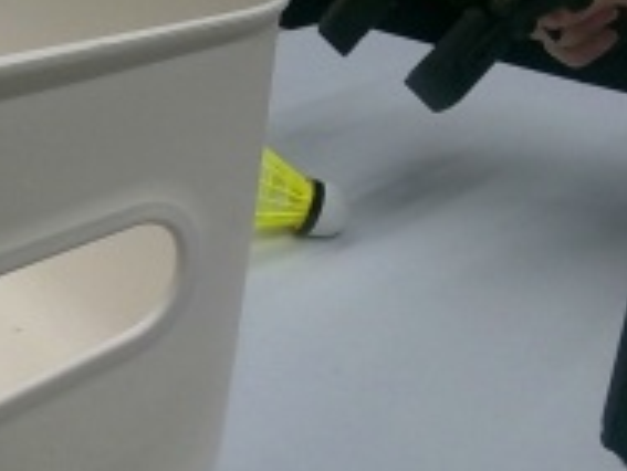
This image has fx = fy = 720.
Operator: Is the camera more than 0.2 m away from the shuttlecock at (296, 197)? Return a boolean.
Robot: true
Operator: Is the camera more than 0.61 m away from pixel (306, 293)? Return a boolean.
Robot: false
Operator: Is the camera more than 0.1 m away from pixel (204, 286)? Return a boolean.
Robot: true
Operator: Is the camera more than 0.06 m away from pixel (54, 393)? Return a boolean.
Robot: true
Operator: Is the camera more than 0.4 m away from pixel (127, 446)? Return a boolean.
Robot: false
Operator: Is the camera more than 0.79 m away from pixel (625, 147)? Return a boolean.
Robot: false
